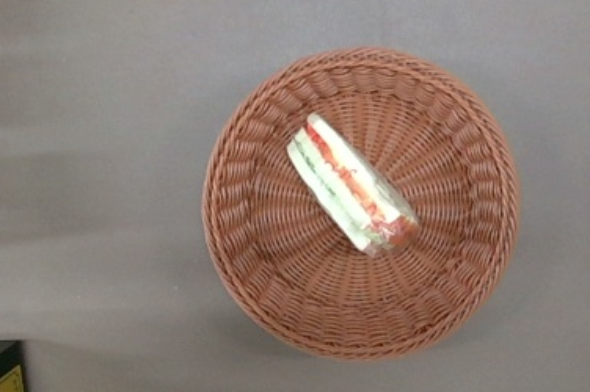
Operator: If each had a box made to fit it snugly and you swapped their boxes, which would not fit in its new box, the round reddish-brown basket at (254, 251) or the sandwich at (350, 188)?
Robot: the round reddish-brown basket
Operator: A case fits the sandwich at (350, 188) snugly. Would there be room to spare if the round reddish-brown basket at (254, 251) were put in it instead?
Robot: no
